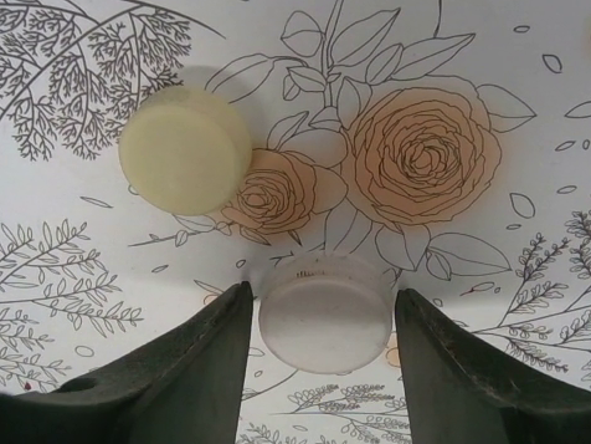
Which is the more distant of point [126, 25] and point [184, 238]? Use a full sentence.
Out of point [126, 25] and point [184, 238], the one further from the camera is point [184, 238].
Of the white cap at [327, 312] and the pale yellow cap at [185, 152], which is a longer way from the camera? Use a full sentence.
When the white cap at [327, 312] and the pale yellow cap at [185, 152] are compared by camera distance, the farther is the white cap.
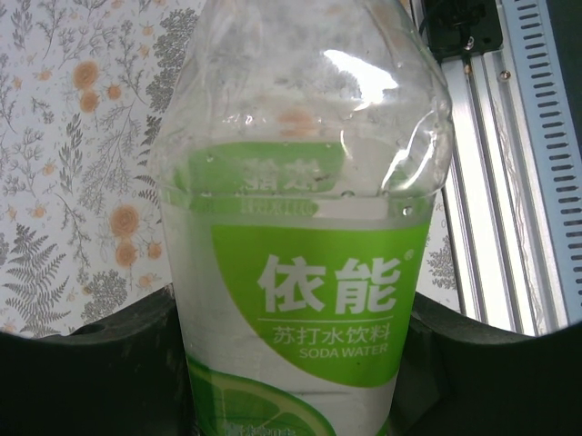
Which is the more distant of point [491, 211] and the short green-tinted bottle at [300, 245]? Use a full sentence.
Out of point [491, 211] and the short green-tinted bottle at [300, 245], the one further from the camera is point [491, 211].
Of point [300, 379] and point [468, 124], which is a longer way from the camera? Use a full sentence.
When point [300, 379] and point [468, 124] are compared by camera distance, the farther is point [468, 124].
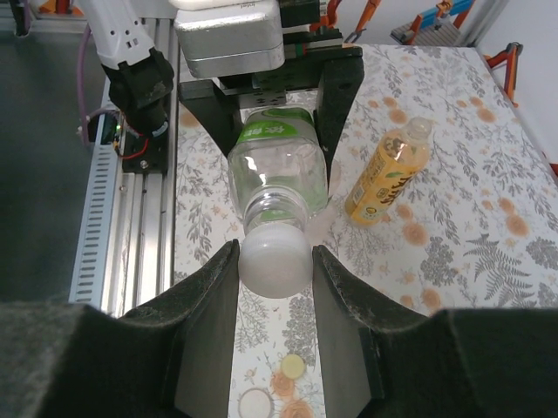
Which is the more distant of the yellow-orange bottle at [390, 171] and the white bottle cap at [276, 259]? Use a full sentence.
Out of the yellow-orange bottle at [390, 171] and the white bottle cap at [276, 259], the one further from the camera is the yellow-orange bottle.
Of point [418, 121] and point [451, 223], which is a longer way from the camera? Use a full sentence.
When point [418, 121] and point [451, 223] are compared by camera distance, the farther is point [451, 223].
